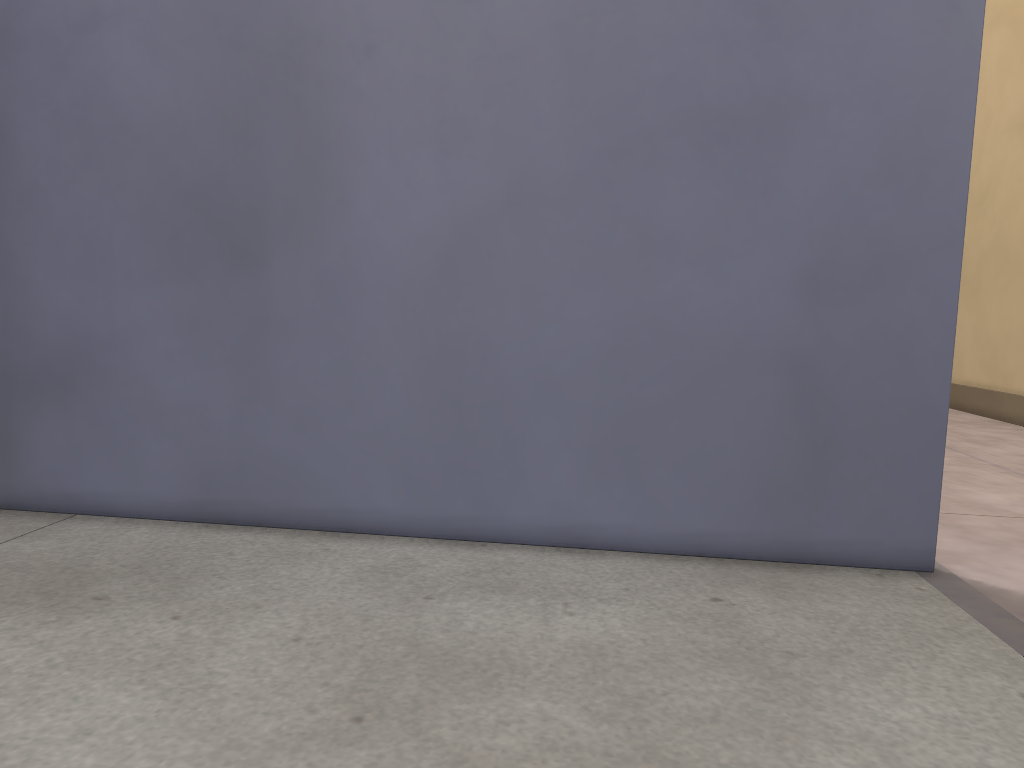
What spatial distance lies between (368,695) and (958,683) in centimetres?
50.3

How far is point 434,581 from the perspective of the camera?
82.1 cm

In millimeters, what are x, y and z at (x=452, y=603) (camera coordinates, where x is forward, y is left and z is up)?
(760, 63, -231)

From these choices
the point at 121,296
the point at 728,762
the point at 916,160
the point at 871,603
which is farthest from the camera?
the point at 121,296

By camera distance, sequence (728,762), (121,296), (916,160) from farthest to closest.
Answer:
(121,296) → (916,160) → (728,762)

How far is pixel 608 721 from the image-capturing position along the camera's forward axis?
0.546 meters

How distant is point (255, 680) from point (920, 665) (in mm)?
584

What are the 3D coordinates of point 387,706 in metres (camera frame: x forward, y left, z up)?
(0.557, 0.096, -0.249)

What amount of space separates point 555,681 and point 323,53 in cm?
80.3

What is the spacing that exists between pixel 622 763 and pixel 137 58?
1.014 metres

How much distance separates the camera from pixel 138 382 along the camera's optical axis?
100.2 cm

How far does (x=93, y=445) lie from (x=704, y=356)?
849 mm

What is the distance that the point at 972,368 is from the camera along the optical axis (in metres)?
2.738

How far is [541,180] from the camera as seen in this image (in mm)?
917

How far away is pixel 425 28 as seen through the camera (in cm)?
91.6

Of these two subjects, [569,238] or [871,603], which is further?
[569,238]

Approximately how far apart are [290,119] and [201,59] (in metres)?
0.144

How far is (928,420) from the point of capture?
35.10 inches

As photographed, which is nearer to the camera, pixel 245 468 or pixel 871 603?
pixel 871 603

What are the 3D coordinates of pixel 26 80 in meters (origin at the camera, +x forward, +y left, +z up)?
(0.981, 0.659, 0.412)

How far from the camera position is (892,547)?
35.82 inches

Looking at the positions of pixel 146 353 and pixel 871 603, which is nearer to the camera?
pixel 871 603

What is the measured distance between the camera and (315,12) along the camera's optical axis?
0.930m
